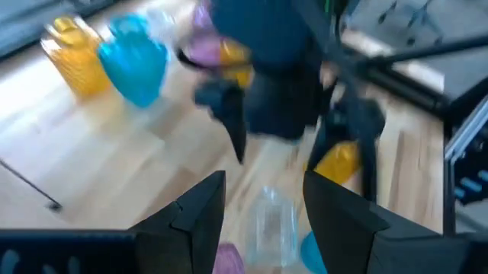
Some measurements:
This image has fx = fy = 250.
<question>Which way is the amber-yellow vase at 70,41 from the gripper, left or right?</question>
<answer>left</answer>
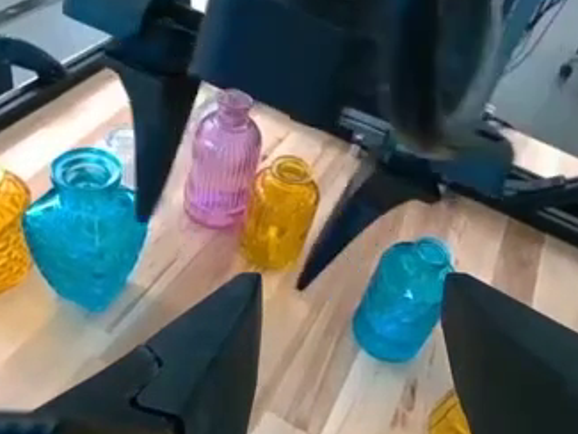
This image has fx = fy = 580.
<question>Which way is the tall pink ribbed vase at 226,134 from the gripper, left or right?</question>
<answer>left</answer>
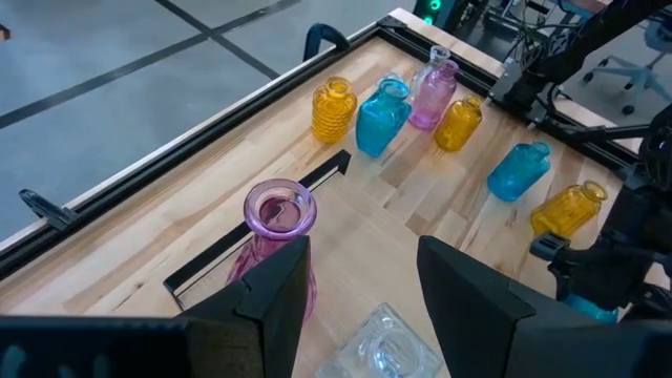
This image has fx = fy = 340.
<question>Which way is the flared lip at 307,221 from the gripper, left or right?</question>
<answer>left</answer>
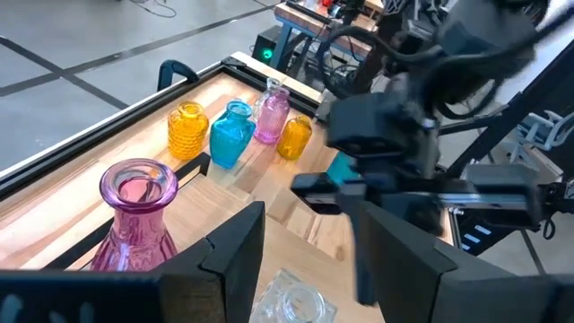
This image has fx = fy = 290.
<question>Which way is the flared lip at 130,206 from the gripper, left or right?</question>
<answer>left</answer>
